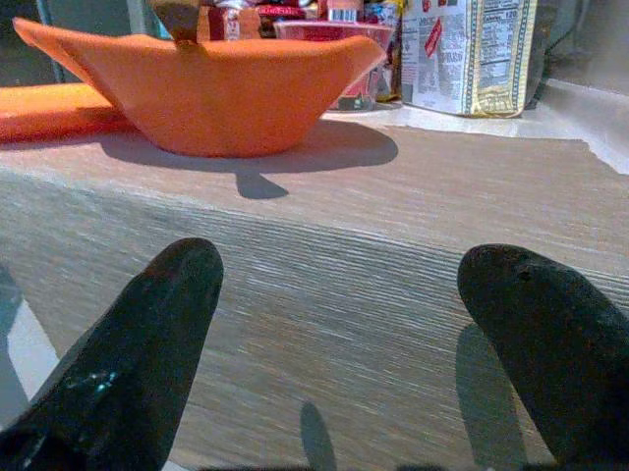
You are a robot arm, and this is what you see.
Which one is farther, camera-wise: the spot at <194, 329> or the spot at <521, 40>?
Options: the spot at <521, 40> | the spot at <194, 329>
the spot at <521, 40>
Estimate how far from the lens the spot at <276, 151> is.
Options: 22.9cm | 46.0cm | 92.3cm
22.9cm
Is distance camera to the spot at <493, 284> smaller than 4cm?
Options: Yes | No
No
